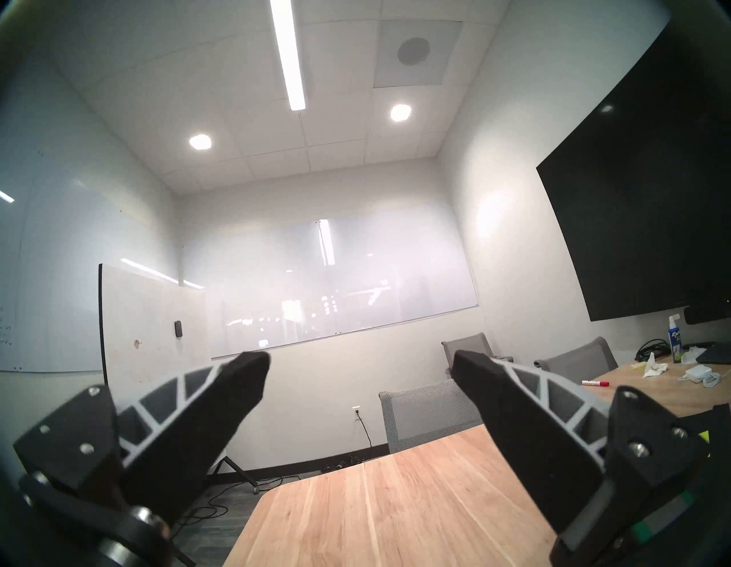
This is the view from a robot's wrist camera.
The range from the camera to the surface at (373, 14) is 1.48 m.
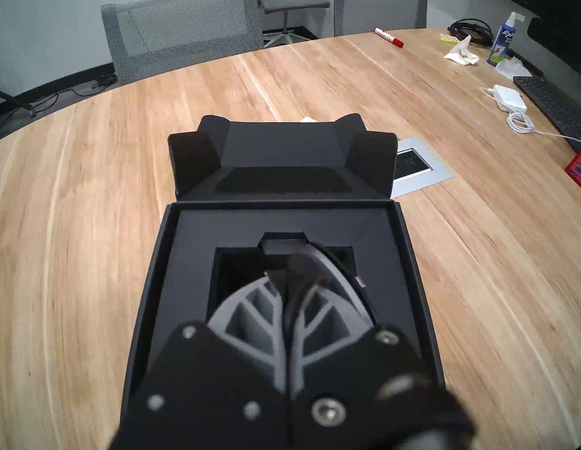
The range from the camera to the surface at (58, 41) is 1.61 m.
